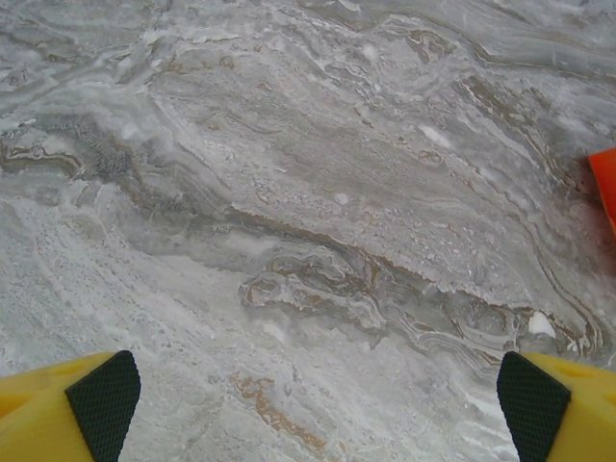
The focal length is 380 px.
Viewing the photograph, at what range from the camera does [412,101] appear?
35.7 centimetres

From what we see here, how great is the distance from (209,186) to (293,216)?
0.069m

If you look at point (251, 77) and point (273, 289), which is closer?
point (273, 289)

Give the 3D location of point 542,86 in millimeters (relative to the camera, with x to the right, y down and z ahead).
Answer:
(242, -153, 394)

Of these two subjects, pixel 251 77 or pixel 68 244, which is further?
pixel 251 77

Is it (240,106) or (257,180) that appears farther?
(240,106)

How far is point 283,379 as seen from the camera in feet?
0.798

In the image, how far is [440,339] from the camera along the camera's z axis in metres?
0.269

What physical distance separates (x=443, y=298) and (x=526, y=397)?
0.207m

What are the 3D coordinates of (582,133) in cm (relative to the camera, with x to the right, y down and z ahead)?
(27.1, -9.9, 37.5)

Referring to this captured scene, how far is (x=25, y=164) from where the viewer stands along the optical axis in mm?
276

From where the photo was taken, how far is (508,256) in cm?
30.5

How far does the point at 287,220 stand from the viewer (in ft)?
0.947

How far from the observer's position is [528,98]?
15.06 inches

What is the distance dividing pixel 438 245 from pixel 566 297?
110mm

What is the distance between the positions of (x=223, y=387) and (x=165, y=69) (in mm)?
268

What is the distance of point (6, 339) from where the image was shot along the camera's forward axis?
22.9 cm
